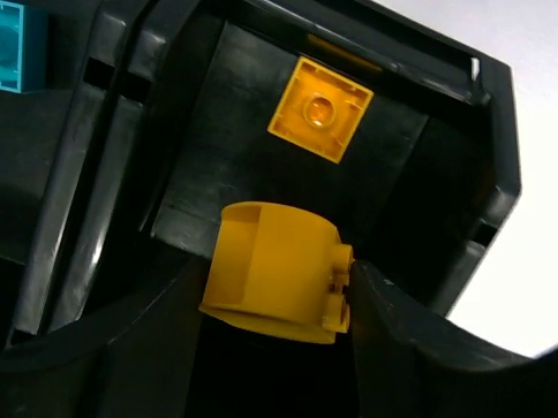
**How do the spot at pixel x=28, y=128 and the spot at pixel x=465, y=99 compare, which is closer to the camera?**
The spot at pixel x=465, y=99 is nearer the lens.

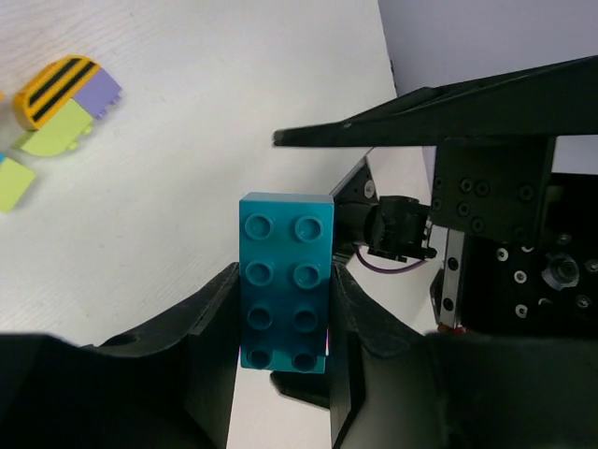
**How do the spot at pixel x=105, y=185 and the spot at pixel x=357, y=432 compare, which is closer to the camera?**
The spot at pixel x=357, y=432 is nearer the lens.

